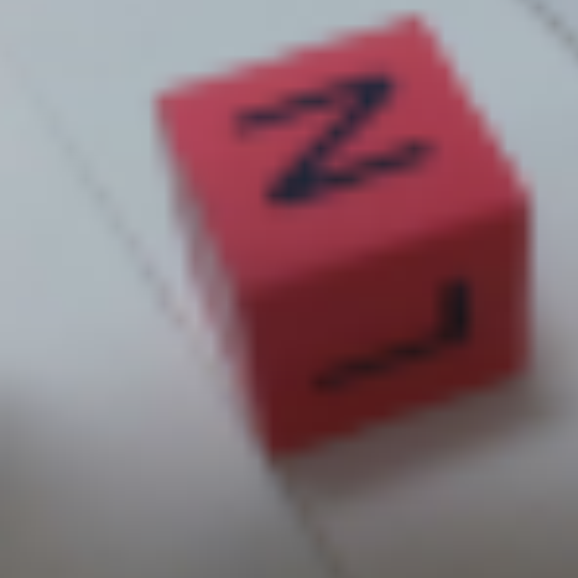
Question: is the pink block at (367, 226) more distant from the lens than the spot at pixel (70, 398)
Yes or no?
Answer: No

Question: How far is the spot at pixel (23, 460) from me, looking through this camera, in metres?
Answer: 0.208 m

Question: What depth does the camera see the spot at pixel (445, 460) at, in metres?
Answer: 0.202 m

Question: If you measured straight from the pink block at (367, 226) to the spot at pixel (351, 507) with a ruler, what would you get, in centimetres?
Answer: 3.9 cm

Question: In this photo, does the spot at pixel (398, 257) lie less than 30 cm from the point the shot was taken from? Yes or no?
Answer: Yes

